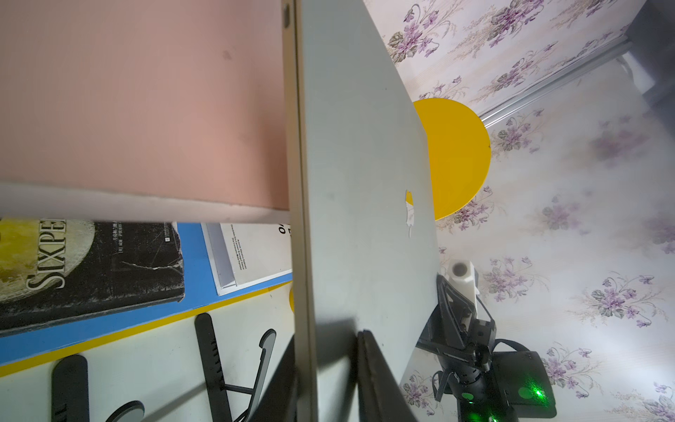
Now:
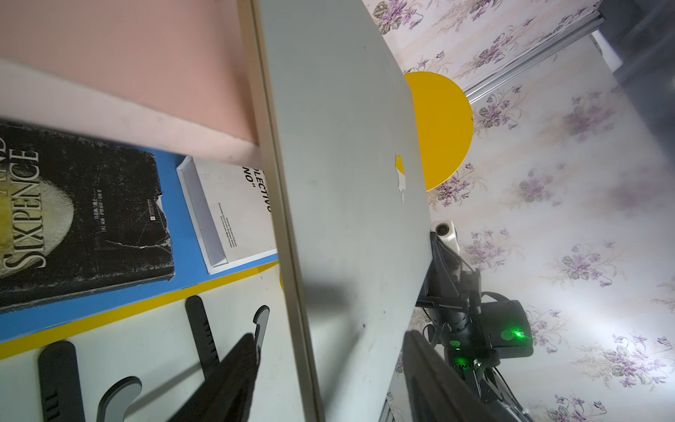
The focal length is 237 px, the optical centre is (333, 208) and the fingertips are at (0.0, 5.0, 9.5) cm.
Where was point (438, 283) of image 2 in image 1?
[443, 330]
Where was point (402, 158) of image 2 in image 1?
[412, 194]
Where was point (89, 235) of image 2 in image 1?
[107, 256]
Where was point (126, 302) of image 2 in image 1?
[136, 323]
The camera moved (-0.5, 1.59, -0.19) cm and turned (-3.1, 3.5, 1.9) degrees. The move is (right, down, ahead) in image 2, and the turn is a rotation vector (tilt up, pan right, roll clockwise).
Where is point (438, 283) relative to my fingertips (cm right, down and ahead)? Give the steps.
Match in image 1: (443, 330)
Lens distortion: small, but non-square pixels can throw off triangulation
Depth ≈ 32.0 cm
Right of the camera ≈ 14.2 cm
Down from the camera ≈ 9.5 cm
Offset = (right, down, depth) - fingertips = (14.2, 9.5, 32.0) - (0.0, 5.0, 9.5) = (14.2, 4.5, 22.5) cm
Between the fingers? no
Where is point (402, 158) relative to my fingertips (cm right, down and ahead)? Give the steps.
Match in image 1: (412, 194)
Lens distortion: small, but non-square pixels can throw off triangulation
Depth ≈ 21.9 cm
Right of the camera ≈ 6.3 cm
Down from the camera ≈ -4.3 cm
Offset = (right, down, depth) - fingertips = (6.3, -4.3, 21.9) - (0.0, 5.0, 9.5) = (6.3, -9.3, 12.4) cm
Between the fingers? no
